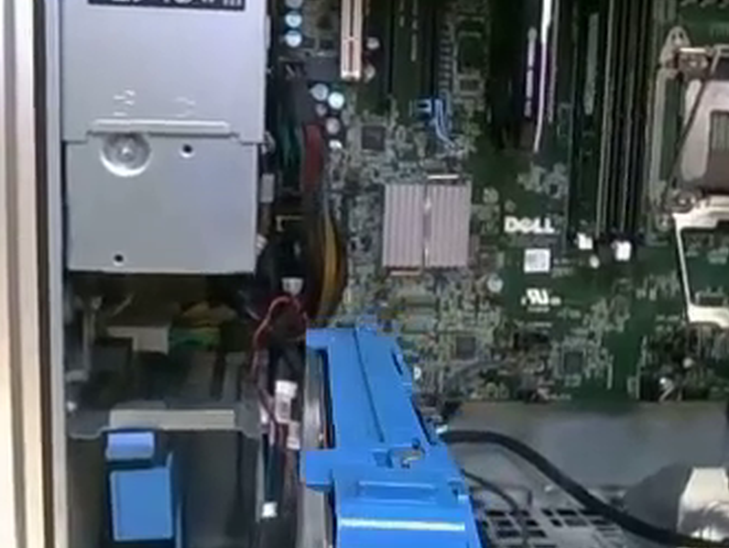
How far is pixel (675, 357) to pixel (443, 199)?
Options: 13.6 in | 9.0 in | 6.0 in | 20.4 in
6.0 in
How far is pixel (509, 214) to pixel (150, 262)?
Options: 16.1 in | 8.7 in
8.7 in
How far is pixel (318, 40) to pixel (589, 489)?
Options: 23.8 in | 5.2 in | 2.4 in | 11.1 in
11.1 in
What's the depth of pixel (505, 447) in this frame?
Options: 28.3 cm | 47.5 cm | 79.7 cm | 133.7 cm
47.5 cm
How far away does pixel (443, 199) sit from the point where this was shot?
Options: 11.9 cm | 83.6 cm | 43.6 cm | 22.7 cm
43.6 cm
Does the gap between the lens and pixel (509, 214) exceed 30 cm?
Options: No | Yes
Yes
